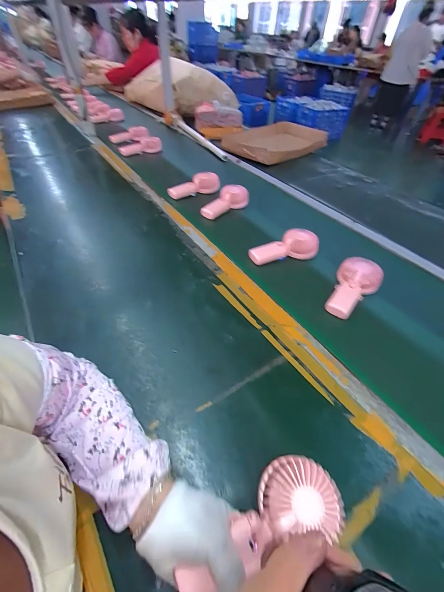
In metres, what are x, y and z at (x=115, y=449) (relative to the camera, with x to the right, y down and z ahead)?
(-0.121, 0.174, 0.298)

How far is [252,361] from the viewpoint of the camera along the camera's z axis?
460 mm

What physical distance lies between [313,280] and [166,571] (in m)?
0.579

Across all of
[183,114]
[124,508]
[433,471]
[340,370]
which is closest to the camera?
[124,508]

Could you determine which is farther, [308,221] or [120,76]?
[120,76]

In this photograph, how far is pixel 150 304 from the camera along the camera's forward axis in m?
0.553

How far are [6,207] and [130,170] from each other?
0.420 m

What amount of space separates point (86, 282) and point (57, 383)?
0.358 m

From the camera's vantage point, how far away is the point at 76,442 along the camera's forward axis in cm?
31.1

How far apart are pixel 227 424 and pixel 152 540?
0.167 meters

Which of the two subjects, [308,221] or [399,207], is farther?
[399,207]

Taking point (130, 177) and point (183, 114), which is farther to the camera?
point (183, 114)

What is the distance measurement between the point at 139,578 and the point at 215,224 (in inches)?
30.49

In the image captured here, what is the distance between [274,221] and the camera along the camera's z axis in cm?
84.3

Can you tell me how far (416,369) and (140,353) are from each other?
0.513 m

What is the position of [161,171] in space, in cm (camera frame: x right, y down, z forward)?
(-26.1, -54.4, 114.5)

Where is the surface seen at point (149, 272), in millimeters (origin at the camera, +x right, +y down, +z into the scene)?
(-173, -55, 626)

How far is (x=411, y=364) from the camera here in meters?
0.504

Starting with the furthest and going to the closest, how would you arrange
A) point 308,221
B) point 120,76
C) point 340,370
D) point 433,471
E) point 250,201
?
point 120,76 > point 250,201 > point 308,221 > point 340,370 > point 433,471

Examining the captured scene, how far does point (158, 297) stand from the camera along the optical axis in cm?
56.6

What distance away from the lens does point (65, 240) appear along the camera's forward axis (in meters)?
0.682

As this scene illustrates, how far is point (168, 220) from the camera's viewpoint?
0.757 m

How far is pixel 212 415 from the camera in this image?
398 mm
